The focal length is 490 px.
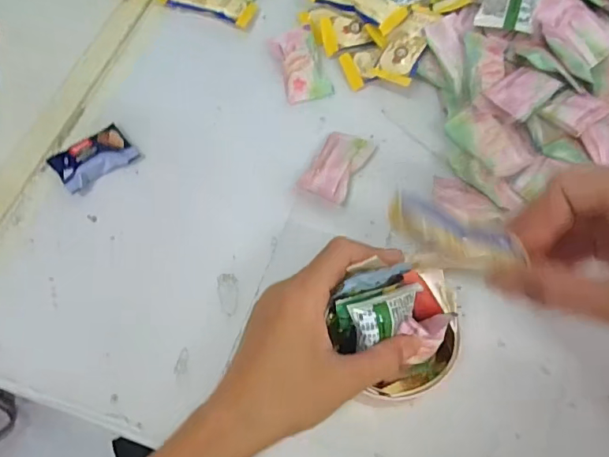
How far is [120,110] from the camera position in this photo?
1.318ft

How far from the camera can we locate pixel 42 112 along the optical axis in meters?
0.40

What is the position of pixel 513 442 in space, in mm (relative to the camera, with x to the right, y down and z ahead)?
(132, 135, 304)

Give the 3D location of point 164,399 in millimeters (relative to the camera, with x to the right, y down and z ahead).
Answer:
(-88, 108, 311)

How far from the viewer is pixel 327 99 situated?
0.41 m

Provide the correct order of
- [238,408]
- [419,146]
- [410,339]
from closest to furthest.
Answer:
1. [238,408]
2. [410,339]
3. [419,146]

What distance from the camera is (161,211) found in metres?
0.36

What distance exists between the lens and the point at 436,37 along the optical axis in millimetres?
392

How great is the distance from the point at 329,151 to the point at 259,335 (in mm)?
165

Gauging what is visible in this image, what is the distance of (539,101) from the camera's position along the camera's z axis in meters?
0.38

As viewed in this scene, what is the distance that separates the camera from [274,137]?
1.295 feet

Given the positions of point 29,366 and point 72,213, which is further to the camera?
point 72,213

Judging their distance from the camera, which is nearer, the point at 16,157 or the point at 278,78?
the point at 16,157

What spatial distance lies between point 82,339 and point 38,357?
0.092ft

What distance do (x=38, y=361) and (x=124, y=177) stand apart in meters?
0.14

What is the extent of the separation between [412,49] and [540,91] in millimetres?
104

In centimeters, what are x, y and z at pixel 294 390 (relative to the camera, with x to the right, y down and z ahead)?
(-0.5, 8.3, 25.0)

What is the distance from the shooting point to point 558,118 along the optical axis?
36.7cm

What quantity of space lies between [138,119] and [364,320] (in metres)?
0.25

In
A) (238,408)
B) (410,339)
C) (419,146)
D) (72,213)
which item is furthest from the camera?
(419,146)

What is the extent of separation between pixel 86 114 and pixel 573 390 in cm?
41.1

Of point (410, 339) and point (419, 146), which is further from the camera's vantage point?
point (419, 146)

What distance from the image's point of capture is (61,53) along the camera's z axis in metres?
0.42
